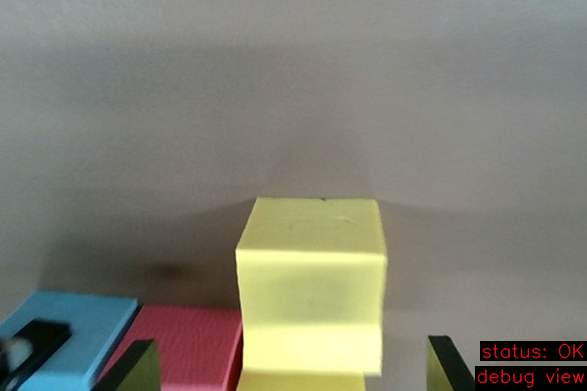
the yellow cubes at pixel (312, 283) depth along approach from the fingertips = 0.022 meters
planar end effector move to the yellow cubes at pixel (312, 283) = right: 0.007 meters, up: 0.016 meters
